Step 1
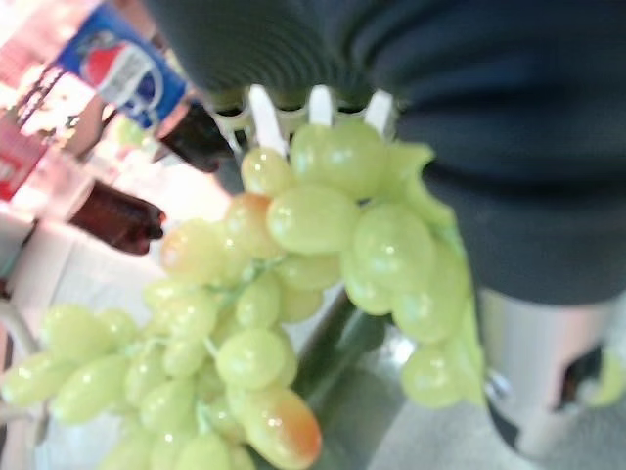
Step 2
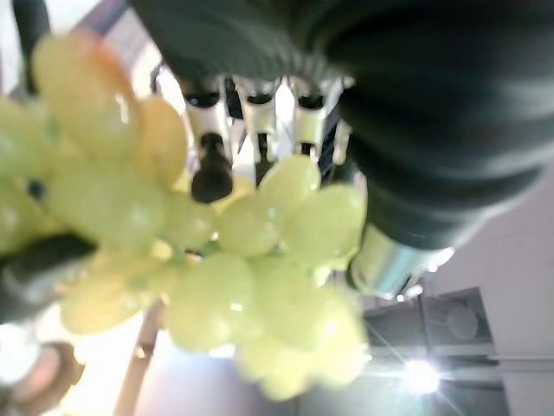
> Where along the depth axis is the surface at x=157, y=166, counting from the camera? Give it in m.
Approx. 0.108 metres.
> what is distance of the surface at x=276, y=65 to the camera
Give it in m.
Approx. 0.074 metres.
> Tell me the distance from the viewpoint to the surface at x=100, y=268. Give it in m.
Approx. 0.106 metres.
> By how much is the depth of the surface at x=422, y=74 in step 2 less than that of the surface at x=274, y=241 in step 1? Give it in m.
0.079 metres.
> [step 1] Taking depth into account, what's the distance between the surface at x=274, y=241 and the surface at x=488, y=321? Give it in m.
Approx. 0.080 metres.
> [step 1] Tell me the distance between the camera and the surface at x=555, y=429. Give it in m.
Approx. 0.071 metres.
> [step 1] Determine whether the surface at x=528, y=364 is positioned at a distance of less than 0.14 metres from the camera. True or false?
True.
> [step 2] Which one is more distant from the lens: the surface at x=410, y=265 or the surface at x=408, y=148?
The surface at x=410, y=265.
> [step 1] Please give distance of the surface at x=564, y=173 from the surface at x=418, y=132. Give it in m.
Approx. 0.024 metres.
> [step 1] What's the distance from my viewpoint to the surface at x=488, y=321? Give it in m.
Approx. 0.067 metres.
